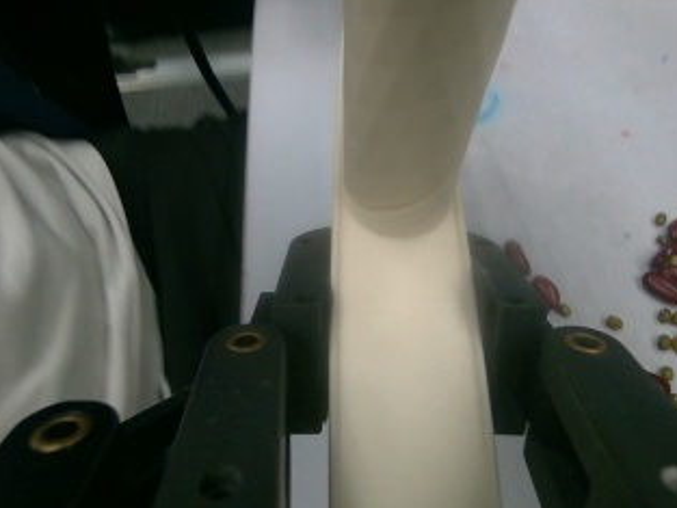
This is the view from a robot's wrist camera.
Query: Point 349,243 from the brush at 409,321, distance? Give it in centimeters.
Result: about 2 cm
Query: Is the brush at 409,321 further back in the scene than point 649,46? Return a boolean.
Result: false
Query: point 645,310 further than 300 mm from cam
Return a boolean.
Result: false
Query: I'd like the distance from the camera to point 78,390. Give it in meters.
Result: about 0.20 m
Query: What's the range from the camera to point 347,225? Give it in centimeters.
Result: about 10 cm
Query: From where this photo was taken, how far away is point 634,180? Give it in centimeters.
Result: about 21 cm
